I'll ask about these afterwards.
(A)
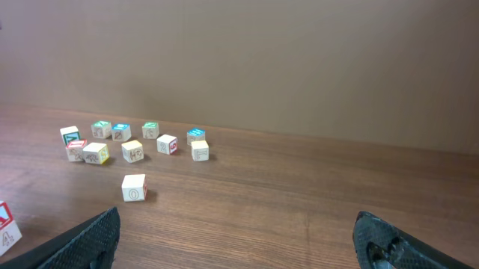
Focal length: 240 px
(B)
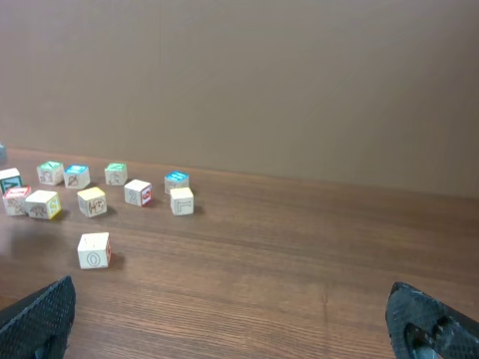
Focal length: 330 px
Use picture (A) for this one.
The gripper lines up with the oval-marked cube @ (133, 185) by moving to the left.
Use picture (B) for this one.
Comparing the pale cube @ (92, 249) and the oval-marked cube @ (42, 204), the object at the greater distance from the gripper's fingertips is the oval-marked cube.
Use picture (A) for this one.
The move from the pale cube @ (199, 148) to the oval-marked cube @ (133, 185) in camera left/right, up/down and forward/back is 3.2 inches to the left, 1.8 inches down and 4.8 inches back.
